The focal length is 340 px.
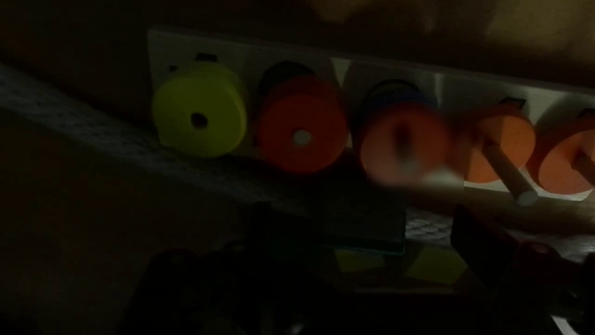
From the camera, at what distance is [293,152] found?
139mm

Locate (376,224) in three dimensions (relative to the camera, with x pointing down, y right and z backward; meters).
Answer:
(0.025, 0.036, -0.156)

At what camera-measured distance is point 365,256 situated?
0.195 m

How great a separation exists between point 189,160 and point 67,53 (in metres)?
0.070

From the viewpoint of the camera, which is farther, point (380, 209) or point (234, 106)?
point (380, 209)

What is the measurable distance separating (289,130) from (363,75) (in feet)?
0.125

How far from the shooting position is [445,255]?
0.197 m

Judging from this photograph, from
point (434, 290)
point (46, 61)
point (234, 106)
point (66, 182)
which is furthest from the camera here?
point (434, 290)

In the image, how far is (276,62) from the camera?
138 millimetres

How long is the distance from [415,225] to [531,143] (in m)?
0.071

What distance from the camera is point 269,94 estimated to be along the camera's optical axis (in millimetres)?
133

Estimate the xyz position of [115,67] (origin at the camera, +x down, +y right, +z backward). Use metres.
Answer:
(-0.046, -0.082, -0.154)

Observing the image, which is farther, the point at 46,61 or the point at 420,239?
the point at 420,239

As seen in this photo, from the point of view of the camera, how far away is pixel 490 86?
139 mm

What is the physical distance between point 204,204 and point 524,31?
175 millimetres

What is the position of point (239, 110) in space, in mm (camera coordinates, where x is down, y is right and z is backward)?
(-22, -23, -131)

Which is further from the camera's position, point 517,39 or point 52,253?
point 52,253

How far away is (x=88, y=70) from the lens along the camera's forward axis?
0.155 meters

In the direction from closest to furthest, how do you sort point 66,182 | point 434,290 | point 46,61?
point 46,61 → point 66,182 → point 434,290

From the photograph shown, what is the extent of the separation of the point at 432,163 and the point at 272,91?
69mm

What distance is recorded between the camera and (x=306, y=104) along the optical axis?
12.7cm

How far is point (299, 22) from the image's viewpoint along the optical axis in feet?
0.459

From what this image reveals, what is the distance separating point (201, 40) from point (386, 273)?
0.178m
